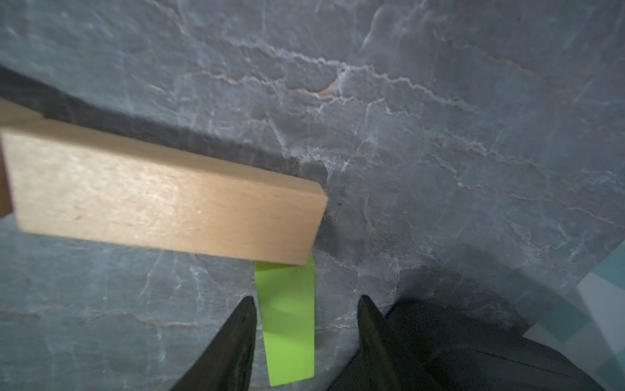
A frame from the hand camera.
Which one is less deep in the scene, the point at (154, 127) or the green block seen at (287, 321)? Going with the point at (154, 127).
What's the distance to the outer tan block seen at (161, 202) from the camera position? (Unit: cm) The outer tan block seen at (161, 202) sits about 6.9 cm away.
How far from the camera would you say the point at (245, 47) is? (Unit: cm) Somewhere near 7.0 cm.
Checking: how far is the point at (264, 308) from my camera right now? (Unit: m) It's roughly 0.096 m from the lens.
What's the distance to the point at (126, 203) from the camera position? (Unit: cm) 6.7 cm or so.
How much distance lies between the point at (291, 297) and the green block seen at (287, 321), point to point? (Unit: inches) Around 0.6 in, point to point.
